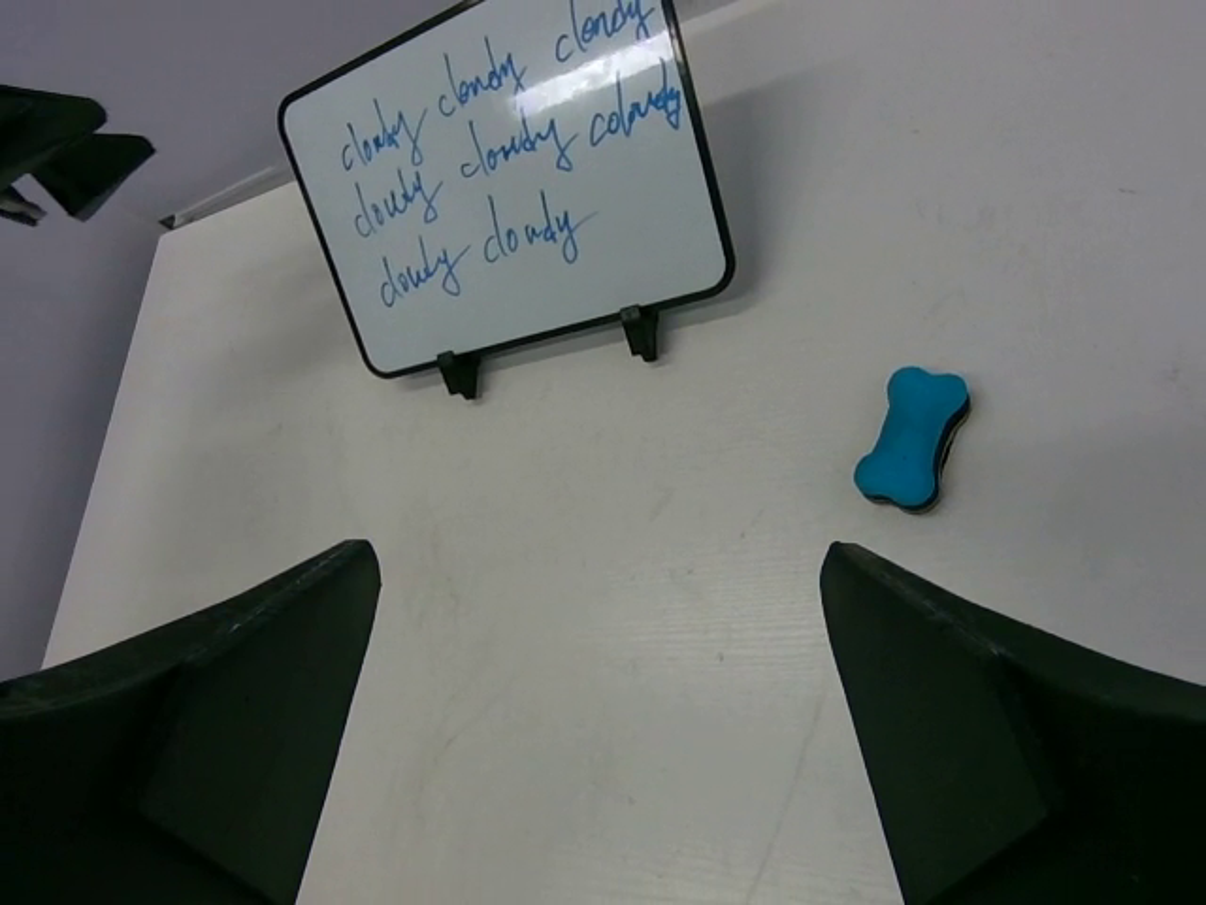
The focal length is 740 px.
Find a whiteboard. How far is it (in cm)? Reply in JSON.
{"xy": [504, 168], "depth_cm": 47.5}
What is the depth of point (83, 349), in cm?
84.1
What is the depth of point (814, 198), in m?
0.462
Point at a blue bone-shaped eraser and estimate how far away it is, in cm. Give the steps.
Pixel: (897, 472)
Edge pixels: (890, 502), (935, 376)
Size in the image = √((935 - 890)² + (502 - 376)²) = 134 px
Real size ≈ 6.8 cm
Distance from the camera = focal length × real size / size in the image = 740 × 6.8 / 134 = 37.6 cm
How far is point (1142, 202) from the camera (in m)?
0.369
